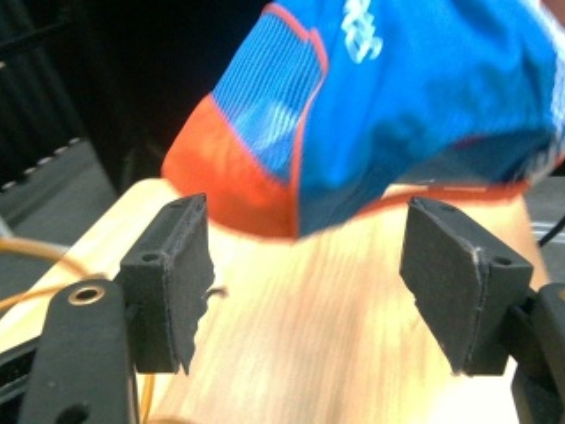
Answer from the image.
The z-distance from the camera to the cloth at (391, 98) is 13.4 cm.
The estimated distance from the point at (467, 389) to the cloth at (391, 98) is 28.3 cm.
The distance from the point at (87, 82) to the point at (272, 188) is 145.4 cm.
The point at (272, 188) sits 14.6 cm from the camera.
The distance from the camera to the point at (158, 98) is 155.3 cm.
